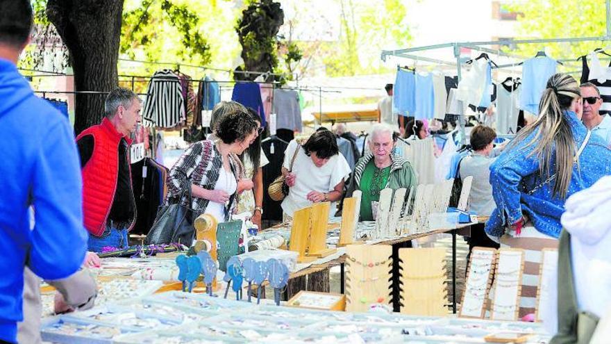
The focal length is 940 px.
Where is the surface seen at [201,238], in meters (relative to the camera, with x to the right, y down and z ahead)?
(-0.49, 0.31, 4.43)

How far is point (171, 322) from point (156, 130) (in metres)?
7.30

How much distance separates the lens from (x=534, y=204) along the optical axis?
4.29 metres

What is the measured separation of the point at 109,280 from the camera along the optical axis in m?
3.97

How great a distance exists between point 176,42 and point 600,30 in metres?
11.9

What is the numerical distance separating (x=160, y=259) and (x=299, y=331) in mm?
1892

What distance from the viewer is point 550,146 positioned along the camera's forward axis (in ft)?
13.9

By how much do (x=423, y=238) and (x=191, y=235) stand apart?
2963 mm

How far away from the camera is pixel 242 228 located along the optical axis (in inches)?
189

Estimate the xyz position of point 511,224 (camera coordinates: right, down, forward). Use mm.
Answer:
(950, 243, 4340)

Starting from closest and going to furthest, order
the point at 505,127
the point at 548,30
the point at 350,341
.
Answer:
the point at 350,341
the point at 505,127
the point at 548,30

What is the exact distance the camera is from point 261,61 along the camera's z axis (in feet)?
41.1

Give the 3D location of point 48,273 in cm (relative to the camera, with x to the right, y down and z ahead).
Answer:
(-57, 22, 208)

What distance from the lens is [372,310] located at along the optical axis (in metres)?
3.31

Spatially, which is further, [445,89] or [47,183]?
[445,89]

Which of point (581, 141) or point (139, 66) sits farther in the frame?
point (139, 66)

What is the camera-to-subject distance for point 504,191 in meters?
4.30

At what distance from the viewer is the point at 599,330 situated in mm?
1938

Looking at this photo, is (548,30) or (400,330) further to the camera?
(548,30)

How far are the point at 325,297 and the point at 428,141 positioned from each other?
7.38m

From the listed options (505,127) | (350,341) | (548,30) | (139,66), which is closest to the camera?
(350,341)

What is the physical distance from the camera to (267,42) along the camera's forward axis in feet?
40.6

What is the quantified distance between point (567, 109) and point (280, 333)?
2.05m
